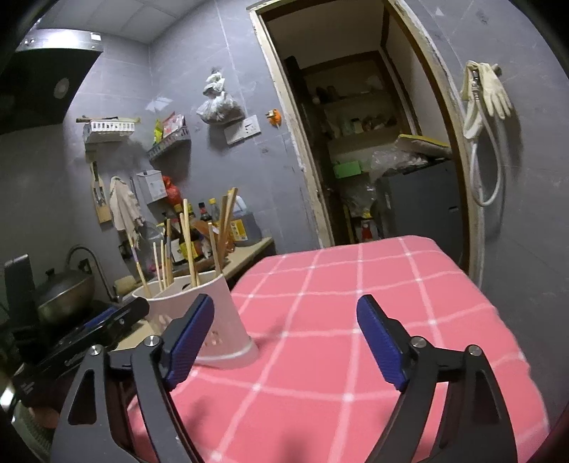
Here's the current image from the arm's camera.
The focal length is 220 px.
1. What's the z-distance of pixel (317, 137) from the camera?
149.3 cm.
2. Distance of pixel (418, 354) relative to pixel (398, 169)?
132.2 cm.
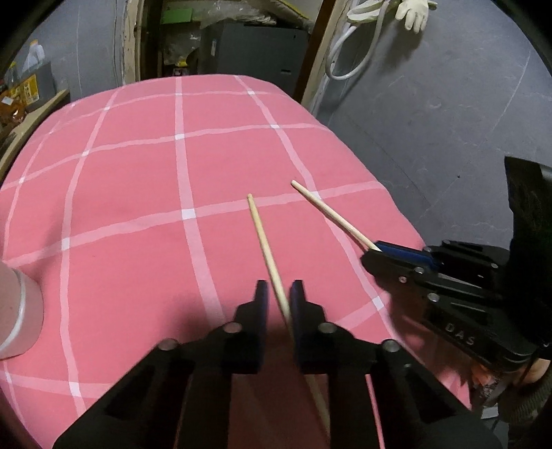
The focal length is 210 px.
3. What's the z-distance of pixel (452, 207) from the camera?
47.7 cm.
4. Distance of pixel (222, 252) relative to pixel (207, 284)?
2.3 cm.
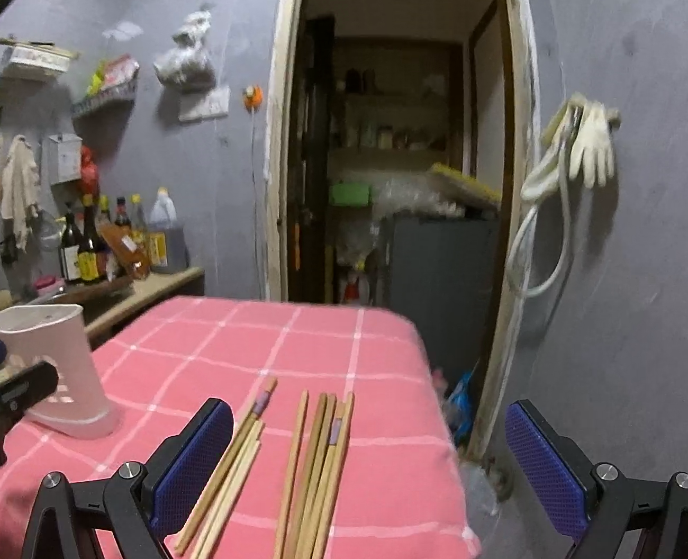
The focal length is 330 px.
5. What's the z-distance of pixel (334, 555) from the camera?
15.4 cm.
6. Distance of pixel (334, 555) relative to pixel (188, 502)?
15.1 cm.
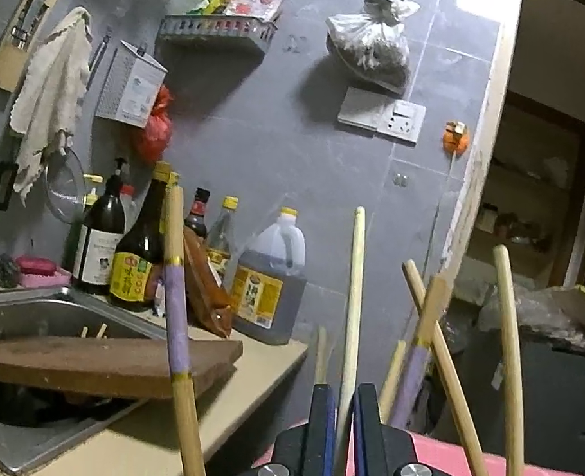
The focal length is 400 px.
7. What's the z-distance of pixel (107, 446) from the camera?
27.3 cm.
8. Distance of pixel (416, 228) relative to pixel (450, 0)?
58.1 cm.
